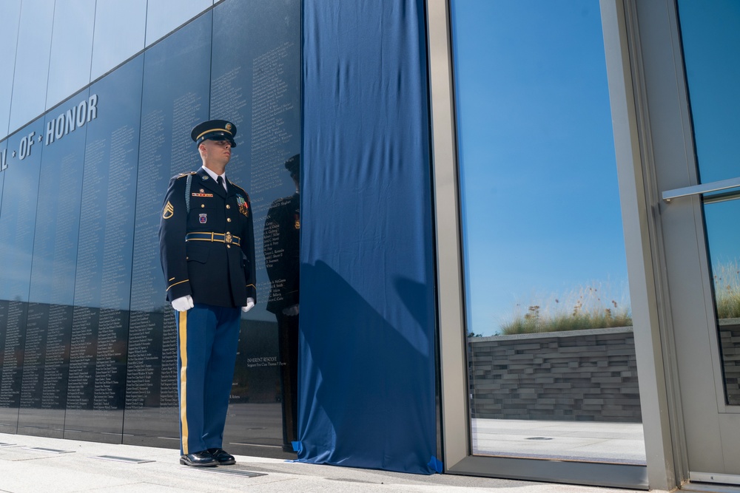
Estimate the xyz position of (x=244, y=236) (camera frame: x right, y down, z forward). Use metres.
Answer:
(-0.70, -0.06, 3.64)

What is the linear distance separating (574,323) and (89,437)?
4.30 m

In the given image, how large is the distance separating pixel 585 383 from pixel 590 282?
1.38 feet

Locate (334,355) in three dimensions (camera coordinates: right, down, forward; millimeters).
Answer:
(-186, 581, 3439)

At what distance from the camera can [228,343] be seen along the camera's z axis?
11.2 feet

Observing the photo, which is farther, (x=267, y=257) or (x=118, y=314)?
(x=118, y=314)

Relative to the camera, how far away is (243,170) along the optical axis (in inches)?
173

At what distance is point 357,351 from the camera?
3346mm

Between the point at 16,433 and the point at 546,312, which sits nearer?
the point at 546,312

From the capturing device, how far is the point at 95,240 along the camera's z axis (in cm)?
580

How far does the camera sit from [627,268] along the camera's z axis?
2559 mm

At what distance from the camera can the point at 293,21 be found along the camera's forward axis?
14.0ft

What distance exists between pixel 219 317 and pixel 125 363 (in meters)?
2.10

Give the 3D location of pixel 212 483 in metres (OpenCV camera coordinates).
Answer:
(-0.65, 0.98, 2.69)

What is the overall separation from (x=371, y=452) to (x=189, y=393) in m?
0.95

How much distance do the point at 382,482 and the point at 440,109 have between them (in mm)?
1825

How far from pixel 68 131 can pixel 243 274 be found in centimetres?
419

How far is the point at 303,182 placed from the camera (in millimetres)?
3893

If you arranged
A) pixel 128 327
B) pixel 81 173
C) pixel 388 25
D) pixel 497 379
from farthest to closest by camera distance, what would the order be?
pixel 81 173, pixel 128 327, pixel 388 25, pixel 497 379

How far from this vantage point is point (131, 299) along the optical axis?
523cm

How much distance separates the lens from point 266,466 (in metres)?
3.31

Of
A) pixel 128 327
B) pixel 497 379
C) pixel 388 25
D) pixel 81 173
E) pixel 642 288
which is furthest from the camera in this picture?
pixel 81 173

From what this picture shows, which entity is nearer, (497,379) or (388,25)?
(497,379)
